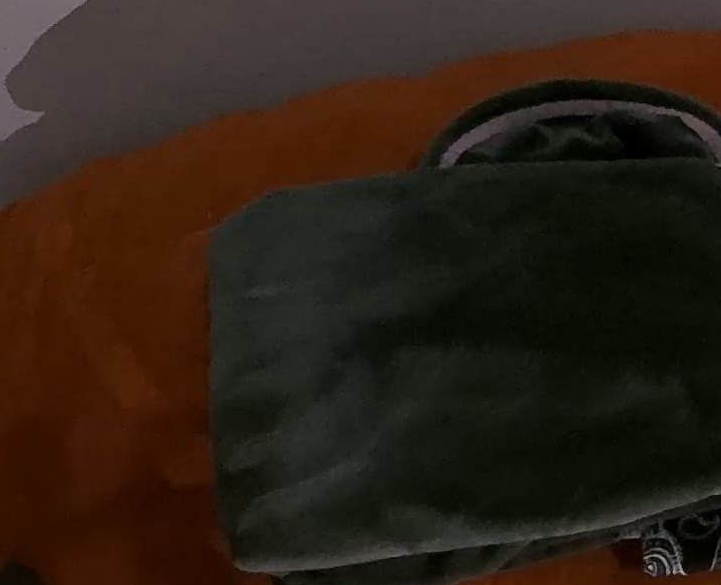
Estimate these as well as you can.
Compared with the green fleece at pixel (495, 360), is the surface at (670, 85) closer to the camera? no
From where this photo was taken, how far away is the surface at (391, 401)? around 34.9 centimetres
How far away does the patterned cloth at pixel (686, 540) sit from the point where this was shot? around 34.2 centimetres
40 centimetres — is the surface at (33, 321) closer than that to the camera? no
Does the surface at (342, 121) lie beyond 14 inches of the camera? yes
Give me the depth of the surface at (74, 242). around 74.8 centimetres
